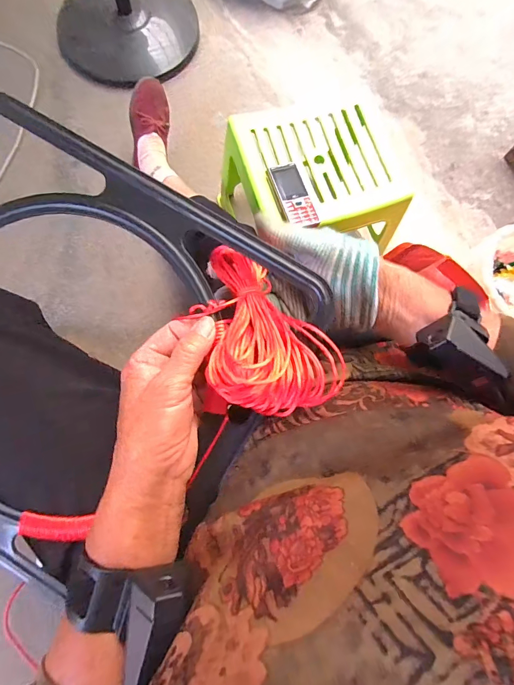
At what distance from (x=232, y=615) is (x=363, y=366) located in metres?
0.216

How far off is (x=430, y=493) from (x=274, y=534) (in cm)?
8.2

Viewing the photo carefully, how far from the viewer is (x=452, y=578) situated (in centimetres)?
13.8

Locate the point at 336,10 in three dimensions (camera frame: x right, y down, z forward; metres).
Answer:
(0.239, -1.002, 1.081)

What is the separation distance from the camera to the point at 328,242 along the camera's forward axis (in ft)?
0.971

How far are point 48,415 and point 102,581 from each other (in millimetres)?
169

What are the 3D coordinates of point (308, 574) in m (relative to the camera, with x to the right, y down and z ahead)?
(0.024, 0.108, 0.168)

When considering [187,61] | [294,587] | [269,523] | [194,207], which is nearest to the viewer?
[294,587]

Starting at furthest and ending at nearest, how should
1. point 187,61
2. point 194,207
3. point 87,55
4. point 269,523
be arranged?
point 187,61 > point 87,55 > point 194,207 > point 269,523

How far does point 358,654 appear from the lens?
0.135 m

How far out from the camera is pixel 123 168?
0.891ft

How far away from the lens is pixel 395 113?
1019 millimetres

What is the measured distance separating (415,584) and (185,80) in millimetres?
1228

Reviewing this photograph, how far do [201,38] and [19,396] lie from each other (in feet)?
3.731

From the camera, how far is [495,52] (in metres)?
1.100

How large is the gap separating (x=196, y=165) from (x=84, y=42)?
1.353 ft

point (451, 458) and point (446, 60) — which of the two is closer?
point (451, 458)

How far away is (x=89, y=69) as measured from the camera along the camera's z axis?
928mm

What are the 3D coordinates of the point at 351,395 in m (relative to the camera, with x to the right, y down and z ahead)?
(0.072, 0.040, 0.271)

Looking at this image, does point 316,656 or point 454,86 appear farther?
point 454,86

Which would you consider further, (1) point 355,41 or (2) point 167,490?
(1) point 355,41

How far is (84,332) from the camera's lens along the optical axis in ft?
2.678

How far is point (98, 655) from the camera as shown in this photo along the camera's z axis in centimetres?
21.6
